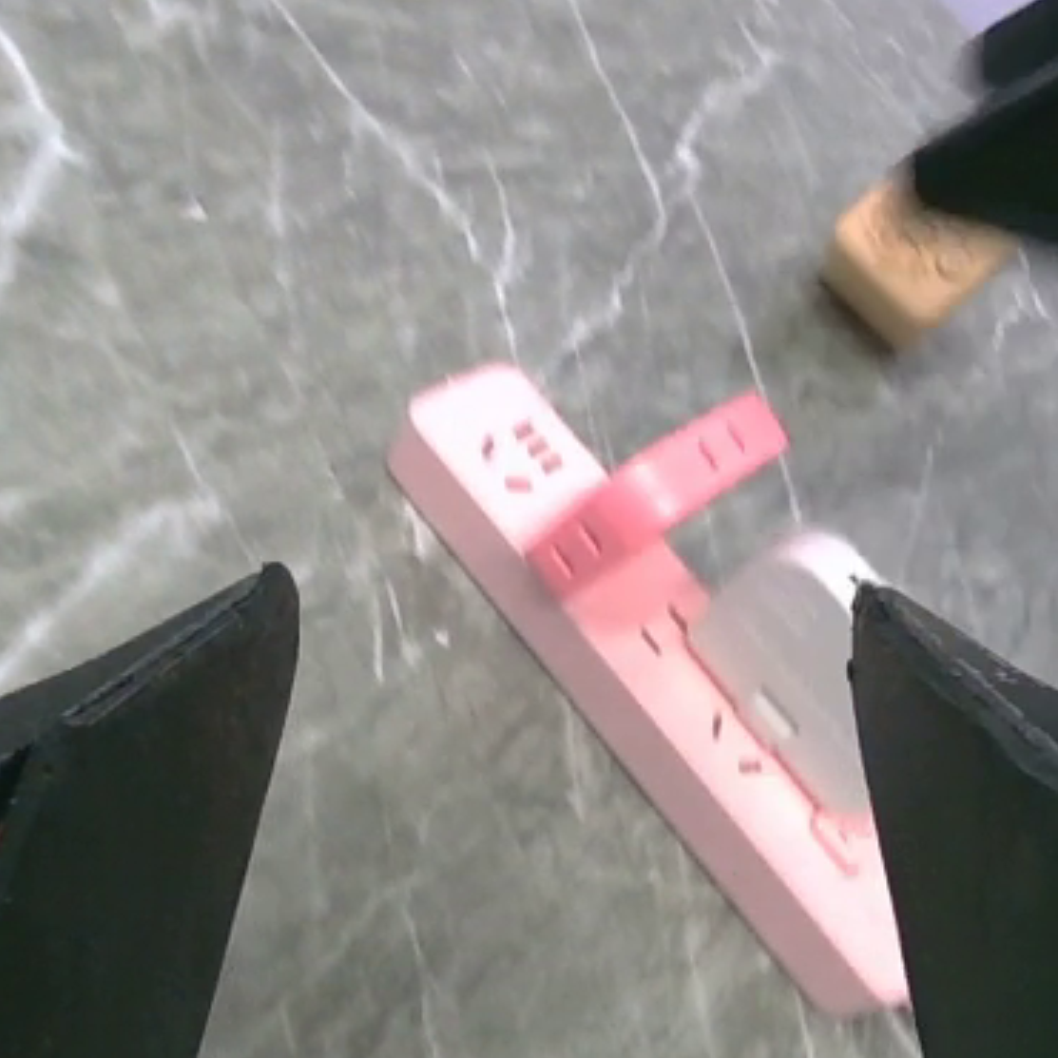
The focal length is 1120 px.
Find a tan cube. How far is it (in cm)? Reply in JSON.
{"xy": [899, 266], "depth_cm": 44.1}
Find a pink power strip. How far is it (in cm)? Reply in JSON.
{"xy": [551, 534], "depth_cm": 28.5}
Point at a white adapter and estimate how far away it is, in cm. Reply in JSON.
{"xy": [774, 634], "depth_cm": 30.7}
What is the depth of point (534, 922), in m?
0.270
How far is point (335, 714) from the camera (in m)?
0.276
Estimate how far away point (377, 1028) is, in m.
0.240
